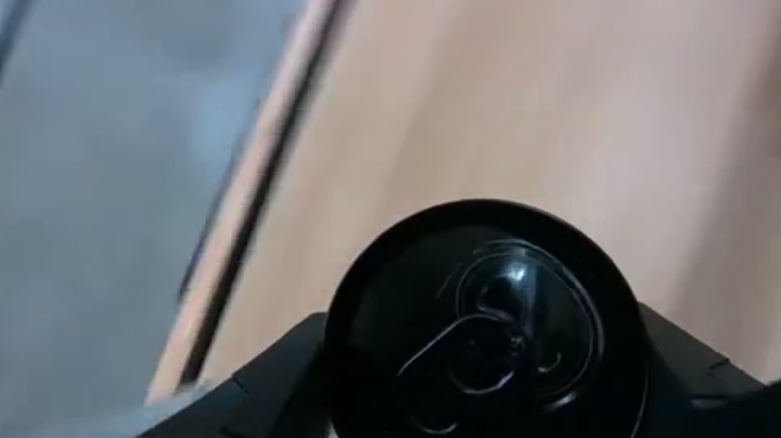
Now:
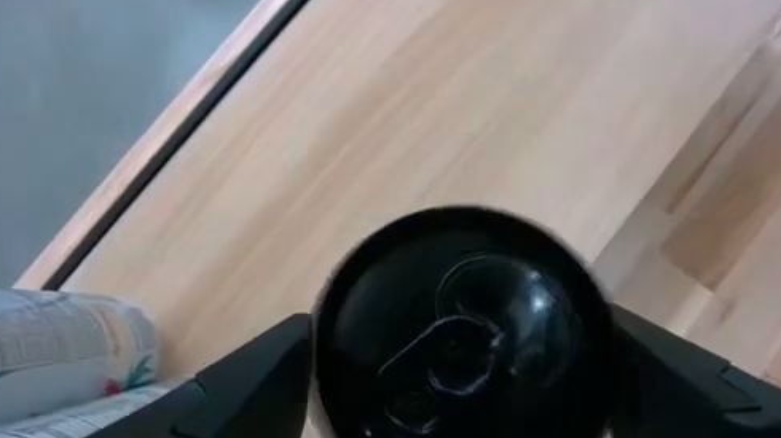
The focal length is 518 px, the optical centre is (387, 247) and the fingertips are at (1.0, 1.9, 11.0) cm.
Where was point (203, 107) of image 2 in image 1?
[270, 155]
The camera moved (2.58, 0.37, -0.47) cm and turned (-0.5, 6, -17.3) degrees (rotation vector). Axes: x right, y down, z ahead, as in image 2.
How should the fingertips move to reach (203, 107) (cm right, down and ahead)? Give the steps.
Same point in image 1: (270, 155)
Lens distortion: small
Corrected for the turn = (270, 155) rotated by (0.5, -6, 17.3) degrees = (247, 108)
Shift in x = 247 − 203 = 44 px
Pixels from centre = 247 − 387 = -140 px
Depth = (focal length × move right − pixels from centre × move ahead) ÷ shift = (518 × 2.58 − (-140) × (-0.47)) ÷ 44 = (1336.44 − 65.8) ÷ 44 = 1270.64 ÷ 44 = 28.9 cm
Right of the camera = (x − centre x) × depth ÷ focal length = (203 − 387) × 28.9 ÷ 518 = -10.3 cm
Down from the camera = (y − centre y) × depth ÷ focal length = (107 − 247) × 28.9 ÷ 518 = -7.8 cm
Offset = (right, down, depth) − fingertips = (-10.3, -7.8, 28.9) − (1.0, 1.9, 11.0) = (-11.3, -9.7, 17.9) cm
Between the fingers? no
